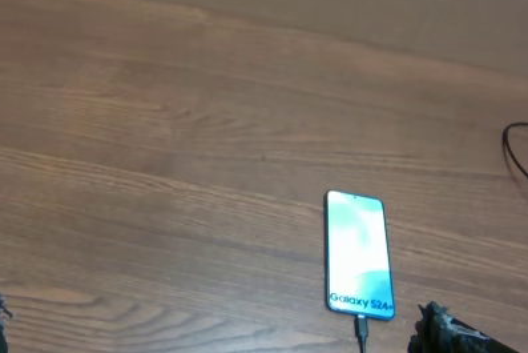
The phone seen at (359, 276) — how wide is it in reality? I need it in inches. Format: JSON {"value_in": 3}
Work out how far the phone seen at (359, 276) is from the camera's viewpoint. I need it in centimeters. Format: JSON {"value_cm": 49}
